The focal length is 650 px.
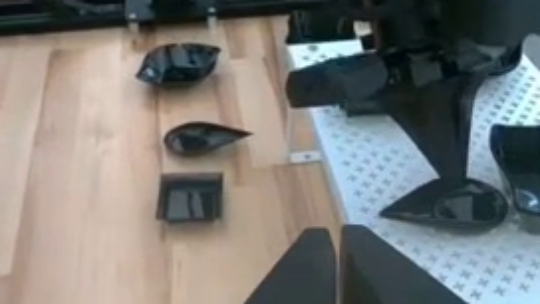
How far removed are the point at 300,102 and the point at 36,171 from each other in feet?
1.32

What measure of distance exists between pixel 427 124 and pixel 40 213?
399 mm

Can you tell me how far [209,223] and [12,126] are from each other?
0.27 m

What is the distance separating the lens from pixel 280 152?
69.5cm

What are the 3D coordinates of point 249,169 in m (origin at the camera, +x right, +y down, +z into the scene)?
(-0.022, 0.018, 0.676)

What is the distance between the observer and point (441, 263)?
413 mm

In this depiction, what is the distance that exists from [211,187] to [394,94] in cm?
29.6

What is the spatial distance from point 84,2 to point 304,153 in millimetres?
412

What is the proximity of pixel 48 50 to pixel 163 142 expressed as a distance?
25.8 centimetres

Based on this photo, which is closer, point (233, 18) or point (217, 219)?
point (217, 219)

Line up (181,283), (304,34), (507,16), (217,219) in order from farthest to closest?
(304,34), (217,219), (181,283), (507,16)

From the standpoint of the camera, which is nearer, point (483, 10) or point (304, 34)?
point (483, 10)

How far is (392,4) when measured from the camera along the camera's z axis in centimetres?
37.2

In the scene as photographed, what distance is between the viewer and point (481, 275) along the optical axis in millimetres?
407

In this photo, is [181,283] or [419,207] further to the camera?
[181,283]

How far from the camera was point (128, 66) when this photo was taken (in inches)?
32.19

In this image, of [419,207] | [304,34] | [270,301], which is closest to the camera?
[270,301]

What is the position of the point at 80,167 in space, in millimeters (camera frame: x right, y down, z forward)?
(-198, 16, 675)

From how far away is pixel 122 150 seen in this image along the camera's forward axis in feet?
2.29

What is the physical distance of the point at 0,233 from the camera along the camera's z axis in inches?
23.99

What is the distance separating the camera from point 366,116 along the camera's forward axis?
52.2cm

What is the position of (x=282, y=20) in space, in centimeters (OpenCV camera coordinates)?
(1.8, -18.4, 90.0)

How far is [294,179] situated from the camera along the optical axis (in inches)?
26.14
